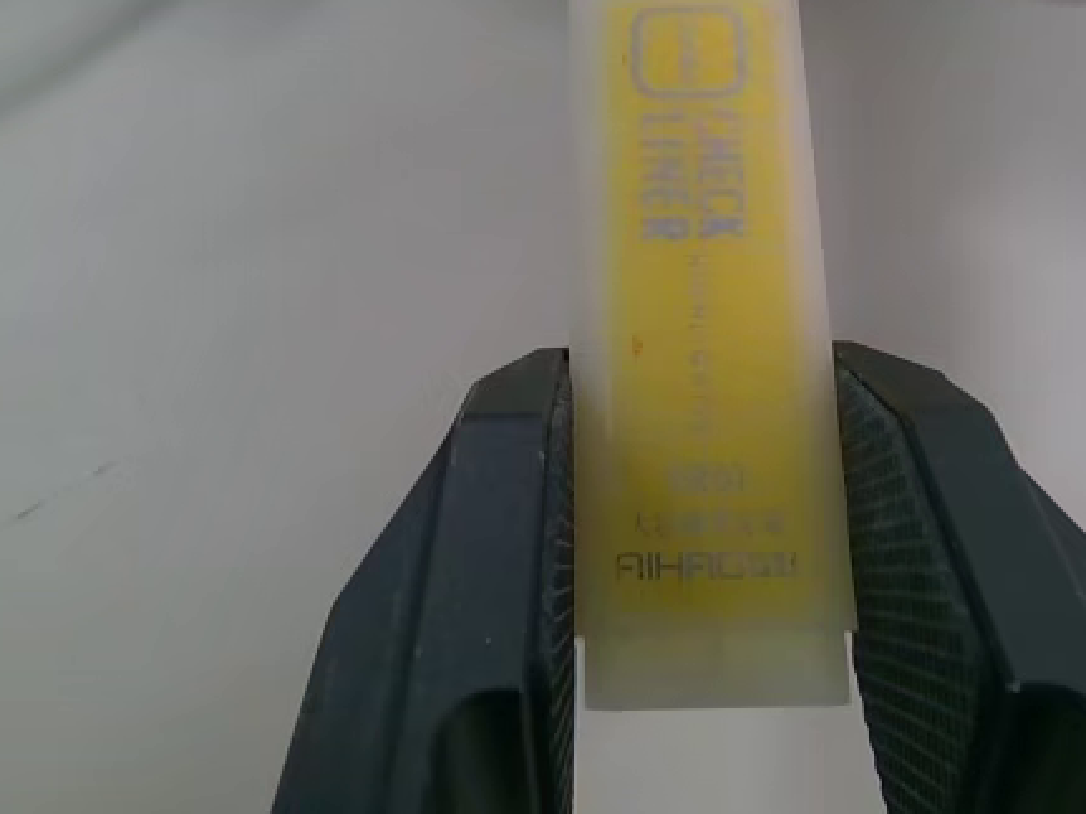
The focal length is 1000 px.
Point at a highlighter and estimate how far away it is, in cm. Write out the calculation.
Location: (699, 190)
Opposite edges: (581, 211), (818, 208)
Size in the image = sqrt((818 - 581)^2 + (211 - 208)^2) = 237 px
Physical size: about 2.2 cm
Depth = focal length * physical size / size in the image = 1000 * 2.2 / 237 = 9.3 cm
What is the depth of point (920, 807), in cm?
6.8
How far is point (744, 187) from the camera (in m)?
0.092
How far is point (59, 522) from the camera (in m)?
0.149
